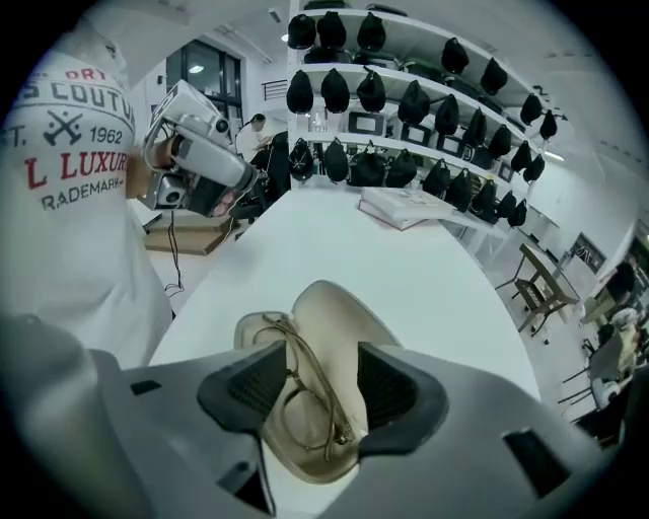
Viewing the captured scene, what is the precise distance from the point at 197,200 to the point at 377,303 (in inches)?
11.37

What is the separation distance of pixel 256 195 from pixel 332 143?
29.83 inches

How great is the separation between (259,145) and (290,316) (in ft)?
7.68

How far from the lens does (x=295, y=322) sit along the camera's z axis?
169mm

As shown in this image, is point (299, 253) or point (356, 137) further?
point (356, 137)

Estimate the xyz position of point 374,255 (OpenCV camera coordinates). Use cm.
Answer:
(10.2, -1.6, 30.3)

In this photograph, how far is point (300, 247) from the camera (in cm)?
31.4

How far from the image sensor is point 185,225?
56.65 inches

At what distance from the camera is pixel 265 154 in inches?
65.76

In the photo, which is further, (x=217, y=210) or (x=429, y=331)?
(x=429, y=331)

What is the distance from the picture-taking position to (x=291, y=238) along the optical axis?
0.34 meters

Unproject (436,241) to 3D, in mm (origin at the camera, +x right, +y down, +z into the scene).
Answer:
(305, -61, 361)

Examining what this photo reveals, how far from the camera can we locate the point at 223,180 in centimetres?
10.8

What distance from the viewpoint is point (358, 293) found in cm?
23.4

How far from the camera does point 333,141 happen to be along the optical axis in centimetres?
71.9

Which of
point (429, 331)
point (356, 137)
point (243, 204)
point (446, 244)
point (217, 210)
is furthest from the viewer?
point (243, 204)

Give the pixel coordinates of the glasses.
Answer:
[305,390]

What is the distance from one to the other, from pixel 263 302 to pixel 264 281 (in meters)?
0.04

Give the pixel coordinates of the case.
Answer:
(339,314)
